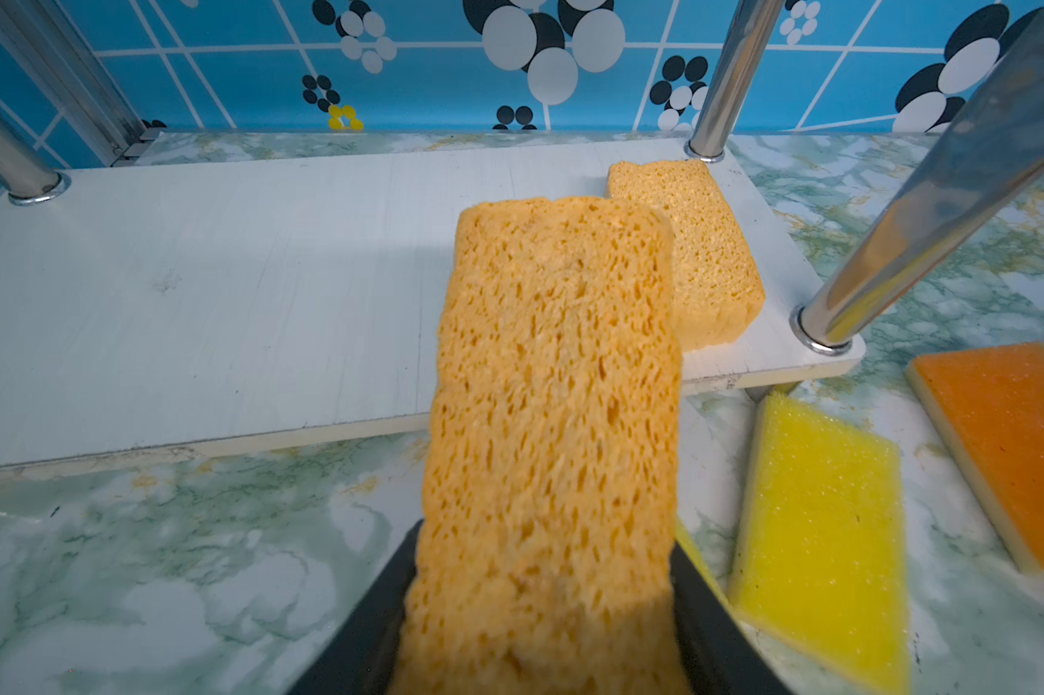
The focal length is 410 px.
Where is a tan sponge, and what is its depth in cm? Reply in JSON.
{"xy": [719, 288], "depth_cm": 19.3}
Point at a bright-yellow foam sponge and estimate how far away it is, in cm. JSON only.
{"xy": [816, 584], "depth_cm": 19.0}
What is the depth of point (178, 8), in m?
0.39
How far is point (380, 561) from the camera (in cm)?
20.8
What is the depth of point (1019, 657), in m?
0.19
